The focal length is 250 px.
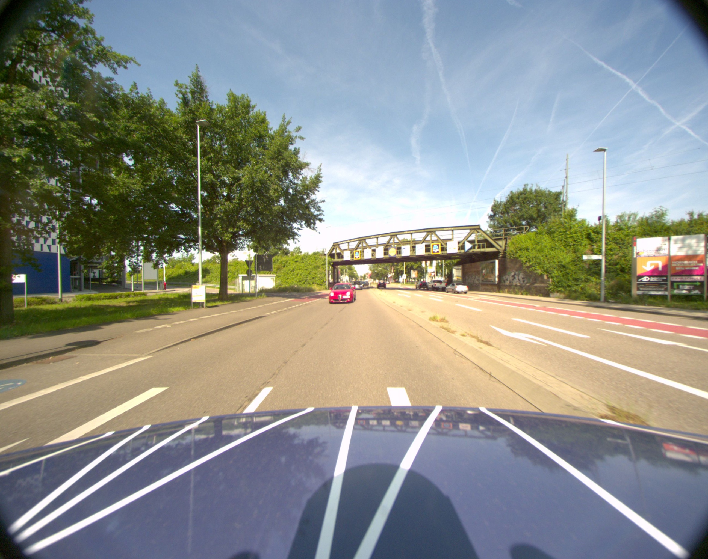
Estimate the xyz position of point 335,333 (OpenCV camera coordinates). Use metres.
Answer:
(-0.62, 1.62, 7.76)

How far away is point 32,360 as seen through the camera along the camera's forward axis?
5.33 m

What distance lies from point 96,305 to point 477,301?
2710 cm

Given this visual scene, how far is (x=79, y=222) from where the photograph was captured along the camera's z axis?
12.0 m

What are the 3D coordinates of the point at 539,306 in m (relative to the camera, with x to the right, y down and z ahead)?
(11.38, 1.53, 15.35)

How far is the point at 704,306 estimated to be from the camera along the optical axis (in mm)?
12807

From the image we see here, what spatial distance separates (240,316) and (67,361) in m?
6.30

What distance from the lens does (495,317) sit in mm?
10740

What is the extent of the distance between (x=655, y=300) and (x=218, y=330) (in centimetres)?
2373

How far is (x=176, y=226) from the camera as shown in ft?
50.9

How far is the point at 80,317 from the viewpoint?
12166 mm

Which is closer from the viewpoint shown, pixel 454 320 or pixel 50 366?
pixel 50 366

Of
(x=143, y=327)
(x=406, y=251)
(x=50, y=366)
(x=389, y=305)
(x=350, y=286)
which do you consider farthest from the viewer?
(x=406, y=251)

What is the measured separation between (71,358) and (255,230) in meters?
15.7

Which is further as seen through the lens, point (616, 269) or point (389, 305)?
point (616, 269)

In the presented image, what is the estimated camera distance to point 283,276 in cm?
4239

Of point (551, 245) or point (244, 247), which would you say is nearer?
point (244, 247)

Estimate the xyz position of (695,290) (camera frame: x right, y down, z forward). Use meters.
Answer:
(19.15, 0.49, 14.02)

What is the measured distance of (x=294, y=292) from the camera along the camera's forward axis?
31.0 metres

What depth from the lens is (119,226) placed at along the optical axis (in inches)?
486

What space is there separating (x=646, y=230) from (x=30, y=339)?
121ft

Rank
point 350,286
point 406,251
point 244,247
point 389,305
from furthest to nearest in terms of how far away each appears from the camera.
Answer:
point 406,251 → point 244,247 → point 350,286 → point 389,305

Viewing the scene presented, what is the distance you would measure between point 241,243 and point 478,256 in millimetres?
32223
